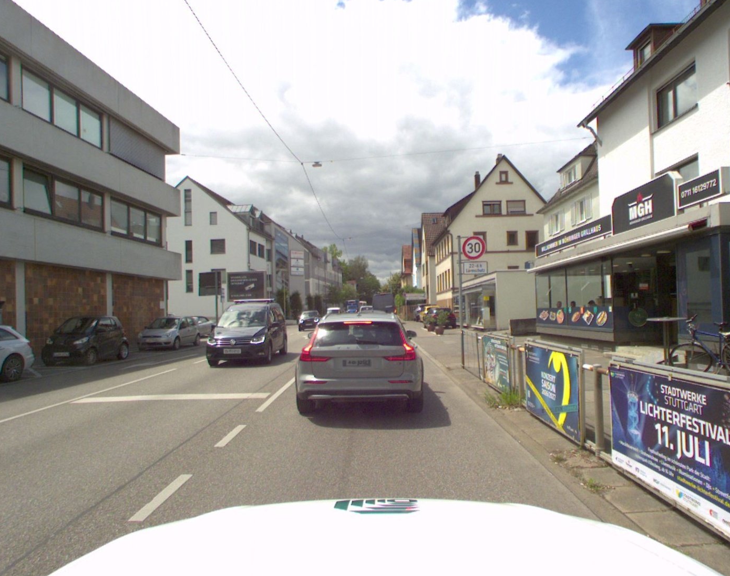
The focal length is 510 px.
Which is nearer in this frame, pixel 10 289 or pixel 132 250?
pixel 10 289

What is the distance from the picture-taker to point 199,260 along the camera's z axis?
5606 cm

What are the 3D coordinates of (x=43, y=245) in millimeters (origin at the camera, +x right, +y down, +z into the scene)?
(-11674, -1492, 18712)

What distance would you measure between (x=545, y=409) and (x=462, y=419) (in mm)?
1207

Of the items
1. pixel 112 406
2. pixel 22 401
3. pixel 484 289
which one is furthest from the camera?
pixel 484 289

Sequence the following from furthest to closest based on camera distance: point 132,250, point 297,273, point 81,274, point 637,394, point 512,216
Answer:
point 297,273 > point 512,216 > point 132,250 > point 81,274 > point 637,394

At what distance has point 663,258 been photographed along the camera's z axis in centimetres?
1333

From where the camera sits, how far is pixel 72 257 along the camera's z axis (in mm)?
20174

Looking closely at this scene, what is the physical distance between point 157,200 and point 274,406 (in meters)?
22.1

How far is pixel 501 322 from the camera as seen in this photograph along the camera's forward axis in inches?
1031

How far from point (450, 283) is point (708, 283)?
3252 cm

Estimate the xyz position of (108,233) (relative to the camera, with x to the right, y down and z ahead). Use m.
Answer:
(-11.74, -2.42, 23.51)

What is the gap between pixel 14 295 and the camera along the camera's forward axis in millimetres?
18011

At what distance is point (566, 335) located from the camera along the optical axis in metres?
17.1

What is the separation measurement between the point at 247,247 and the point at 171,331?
34874 millimetres

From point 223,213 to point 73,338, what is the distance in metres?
41.8

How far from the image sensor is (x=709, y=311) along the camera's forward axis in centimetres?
964

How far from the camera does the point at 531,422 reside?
252 inches

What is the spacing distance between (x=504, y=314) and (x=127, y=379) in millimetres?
18982

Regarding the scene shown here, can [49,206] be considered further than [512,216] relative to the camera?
No

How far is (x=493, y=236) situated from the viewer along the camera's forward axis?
137ft

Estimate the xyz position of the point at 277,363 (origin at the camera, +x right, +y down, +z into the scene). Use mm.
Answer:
(-2496, 2168, 14607)

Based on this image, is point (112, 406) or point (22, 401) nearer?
point (112, 406)
